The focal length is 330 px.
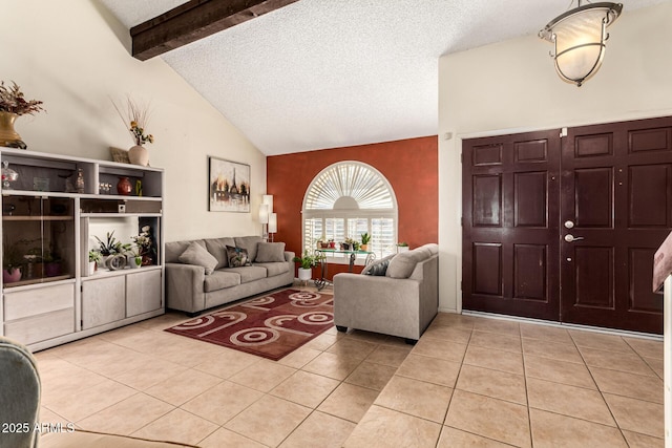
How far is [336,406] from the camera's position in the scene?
2215 millimetres

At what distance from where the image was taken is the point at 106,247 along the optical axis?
4113 mm

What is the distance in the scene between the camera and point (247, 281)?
4.95m

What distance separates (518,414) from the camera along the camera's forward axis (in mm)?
1919

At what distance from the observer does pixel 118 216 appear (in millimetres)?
4051

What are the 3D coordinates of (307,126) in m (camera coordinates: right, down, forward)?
(-0.51, -1.74, 5.87)

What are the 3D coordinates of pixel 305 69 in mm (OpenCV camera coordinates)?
(-431, -2148, 4586)

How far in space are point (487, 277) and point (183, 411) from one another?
3178 mm

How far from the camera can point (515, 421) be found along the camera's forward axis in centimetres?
186

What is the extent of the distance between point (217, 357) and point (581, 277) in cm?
360

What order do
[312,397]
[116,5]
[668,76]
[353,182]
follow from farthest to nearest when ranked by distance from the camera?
[353,182], [116,5], [668,76], [312,397]

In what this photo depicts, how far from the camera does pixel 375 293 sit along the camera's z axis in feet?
11.0

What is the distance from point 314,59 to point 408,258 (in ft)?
9.60

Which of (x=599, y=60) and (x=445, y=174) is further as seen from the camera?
(x=445, y=174)

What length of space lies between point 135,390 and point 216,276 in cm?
208

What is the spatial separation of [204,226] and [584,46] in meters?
5.37

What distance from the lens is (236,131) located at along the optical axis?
6.29 meters

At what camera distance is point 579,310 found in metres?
3.31

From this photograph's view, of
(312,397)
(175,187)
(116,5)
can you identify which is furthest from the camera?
(175,187)

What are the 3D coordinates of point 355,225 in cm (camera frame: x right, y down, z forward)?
(36, 2, 619)

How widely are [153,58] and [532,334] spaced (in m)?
5.91

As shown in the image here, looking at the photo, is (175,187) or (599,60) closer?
(599,60)

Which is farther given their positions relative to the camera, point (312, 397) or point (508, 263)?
point (508, 263)
